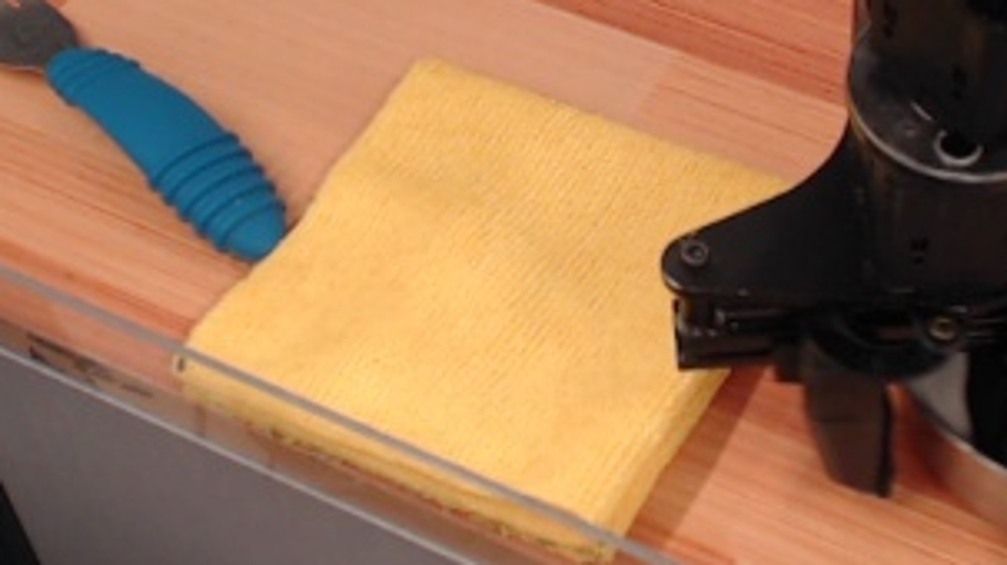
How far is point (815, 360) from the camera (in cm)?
36.2
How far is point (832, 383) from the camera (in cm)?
36.6
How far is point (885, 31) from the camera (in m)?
0.318
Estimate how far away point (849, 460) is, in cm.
38.9
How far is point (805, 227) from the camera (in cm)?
36.2
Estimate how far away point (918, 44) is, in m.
0.311
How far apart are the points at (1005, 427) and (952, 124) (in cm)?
10.5
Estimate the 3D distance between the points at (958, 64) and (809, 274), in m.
0.066
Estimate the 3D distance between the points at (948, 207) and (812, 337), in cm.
4.5
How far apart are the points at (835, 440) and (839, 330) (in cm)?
2.9
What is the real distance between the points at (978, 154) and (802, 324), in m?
0.066
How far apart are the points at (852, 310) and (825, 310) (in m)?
0.005
